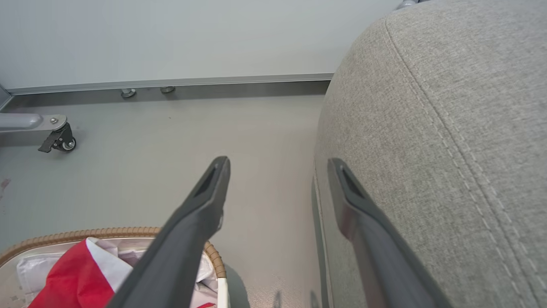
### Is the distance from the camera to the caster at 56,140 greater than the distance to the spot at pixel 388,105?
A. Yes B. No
A

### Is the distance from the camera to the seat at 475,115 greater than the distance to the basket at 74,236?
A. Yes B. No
B

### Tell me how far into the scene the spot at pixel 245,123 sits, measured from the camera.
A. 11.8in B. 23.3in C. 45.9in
B

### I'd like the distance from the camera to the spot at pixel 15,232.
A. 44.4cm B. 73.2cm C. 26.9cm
A

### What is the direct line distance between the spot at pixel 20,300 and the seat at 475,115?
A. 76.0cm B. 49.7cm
B

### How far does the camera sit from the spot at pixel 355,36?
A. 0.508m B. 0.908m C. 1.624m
A

